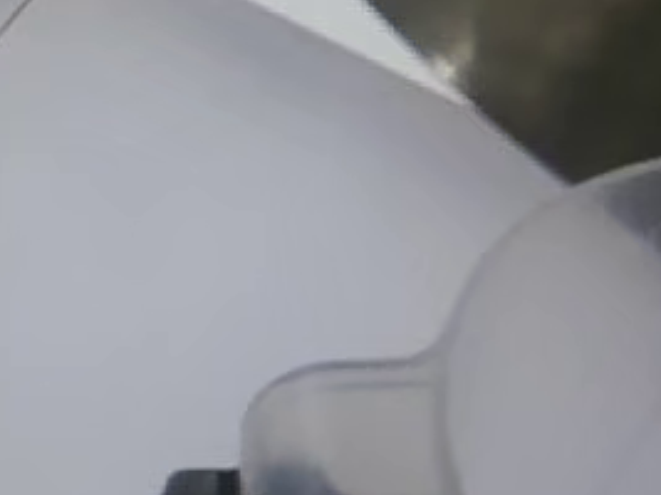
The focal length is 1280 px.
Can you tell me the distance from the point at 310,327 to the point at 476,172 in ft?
0.348

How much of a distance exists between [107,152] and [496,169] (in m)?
0.226

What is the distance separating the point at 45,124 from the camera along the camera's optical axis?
73.1 cm

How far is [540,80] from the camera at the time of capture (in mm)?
218

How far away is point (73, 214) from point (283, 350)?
6.50 inches

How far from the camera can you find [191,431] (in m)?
0.591

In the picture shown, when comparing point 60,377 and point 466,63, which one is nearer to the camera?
point 466,63

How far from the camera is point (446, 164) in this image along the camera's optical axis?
23.97 inches

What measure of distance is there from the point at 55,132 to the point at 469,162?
0.830ft

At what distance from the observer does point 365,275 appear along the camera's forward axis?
1.947 feet

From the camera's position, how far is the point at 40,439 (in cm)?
62.2

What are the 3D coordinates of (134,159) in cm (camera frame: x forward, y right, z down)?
(69.2, -10.7, -4.8)

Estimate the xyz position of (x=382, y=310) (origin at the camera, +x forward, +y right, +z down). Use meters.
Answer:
(0.579, 0.023, 0.029)

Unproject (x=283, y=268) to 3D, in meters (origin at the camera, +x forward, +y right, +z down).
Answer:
(0.616, -0.023, 0.010)

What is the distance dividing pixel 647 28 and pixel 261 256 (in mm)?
422

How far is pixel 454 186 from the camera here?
600 mm

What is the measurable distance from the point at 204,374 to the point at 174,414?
0.076 feet

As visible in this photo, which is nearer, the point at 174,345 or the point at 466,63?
the point at 466,63

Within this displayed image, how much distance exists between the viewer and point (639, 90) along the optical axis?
0.215 meters

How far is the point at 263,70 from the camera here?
688 mm
